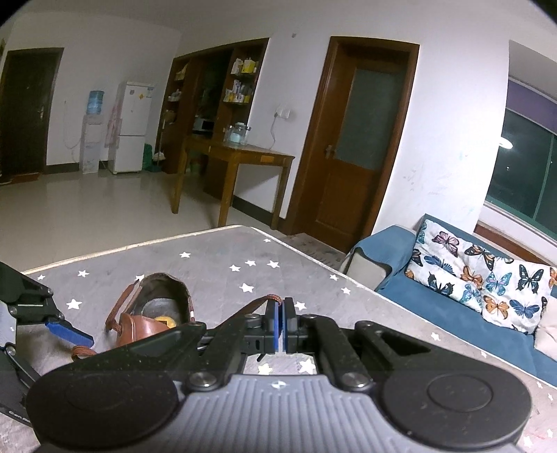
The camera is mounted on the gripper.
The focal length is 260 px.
Prompt: Checking: how far is the spot at pixel <197, 99> from my camera right now? [meters] Digits only.
Response: 3.58

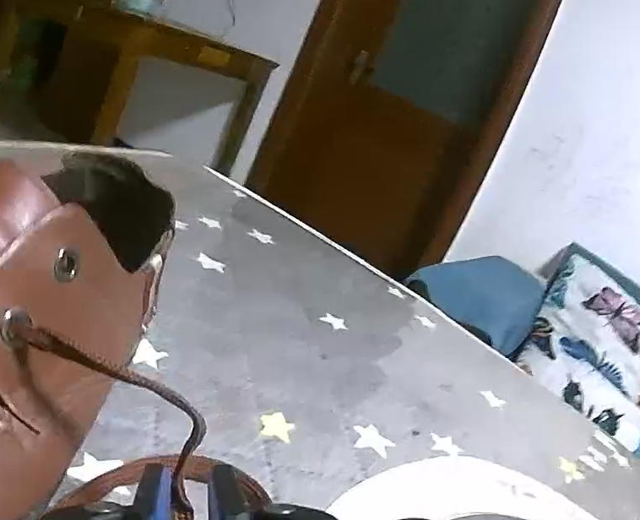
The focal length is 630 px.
Prompt: Checking: how far is the spot at pixel <336, 36> from my camera right now? [meters] Digits only.
Response: 2.38

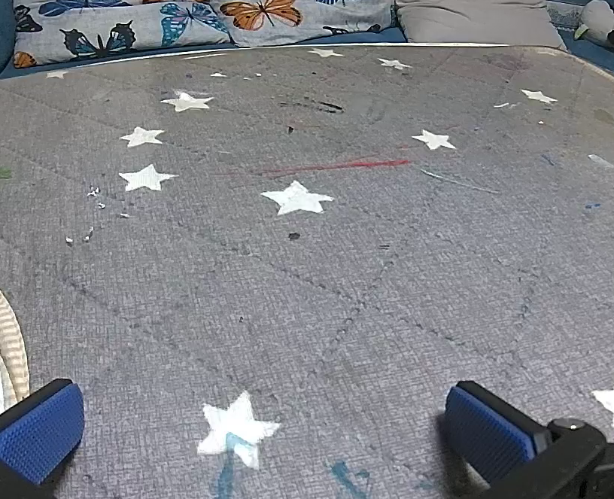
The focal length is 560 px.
Prompt: Checking: how far is the spot at pixel <377, 475> from my camera right now? [meters] Digits only.
Response: 0.16

